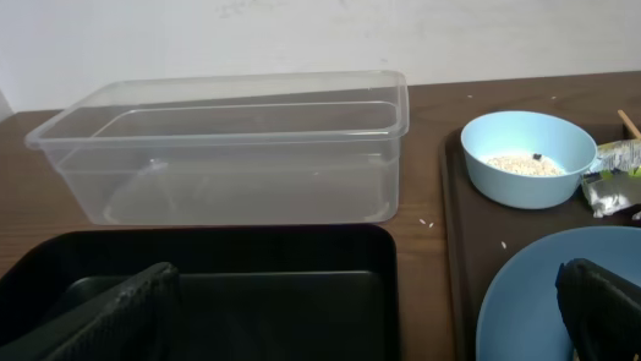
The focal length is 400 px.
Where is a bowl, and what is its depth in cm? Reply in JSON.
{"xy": [505, 132], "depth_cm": 41.8}
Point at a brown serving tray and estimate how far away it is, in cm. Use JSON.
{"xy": [486, 224], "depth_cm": 34.6}
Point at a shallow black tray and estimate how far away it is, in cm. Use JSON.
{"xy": [290, 286], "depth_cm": 29.9}
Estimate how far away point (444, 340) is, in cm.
25.6
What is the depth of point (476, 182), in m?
0.374
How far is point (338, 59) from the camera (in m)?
0.598
